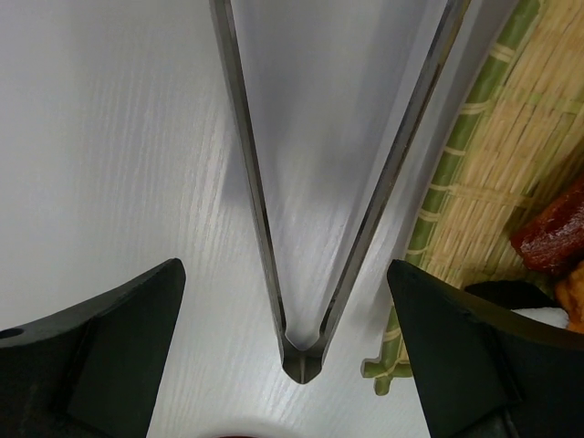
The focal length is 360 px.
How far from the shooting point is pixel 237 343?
0.218 metres

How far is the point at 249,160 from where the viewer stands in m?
0.166

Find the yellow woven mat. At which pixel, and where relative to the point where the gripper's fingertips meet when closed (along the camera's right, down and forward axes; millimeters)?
(497,173), offset (91, -41, 5)

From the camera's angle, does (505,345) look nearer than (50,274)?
Yes

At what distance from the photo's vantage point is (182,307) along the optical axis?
0.208 meters

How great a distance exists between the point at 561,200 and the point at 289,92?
0.122m

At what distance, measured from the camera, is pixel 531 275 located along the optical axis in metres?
0.175

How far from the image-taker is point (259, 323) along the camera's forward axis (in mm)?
209

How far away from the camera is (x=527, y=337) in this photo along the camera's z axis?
0.070 m

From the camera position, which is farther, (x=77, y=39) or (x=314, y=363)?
(x=314, y=363)

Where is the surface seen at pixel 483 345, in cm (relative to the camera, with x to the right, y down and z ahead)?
(4.3, 2.8, 7.9)

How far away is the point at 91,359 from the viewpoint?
0.080 metres

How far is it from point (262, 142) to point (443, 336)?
0.108 m

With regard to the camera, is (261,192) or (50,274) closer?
(261,192)

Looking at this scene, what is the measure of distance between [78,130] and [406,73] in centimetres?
15.0

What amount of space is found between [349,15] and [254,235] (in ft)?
0.352

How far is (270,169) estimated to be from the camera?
6.57 inches

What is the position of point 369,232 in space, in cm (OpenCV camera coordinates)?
(3.8, 0.5, 17.7)
